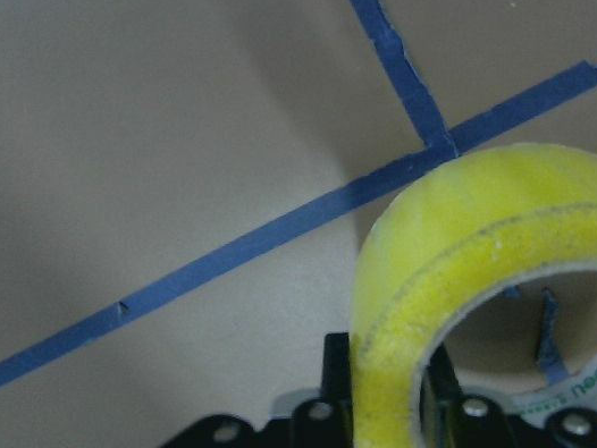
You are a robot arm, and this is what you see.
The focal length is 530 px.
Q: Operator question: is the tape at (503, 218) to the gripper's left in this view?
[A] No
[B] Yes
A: [A]
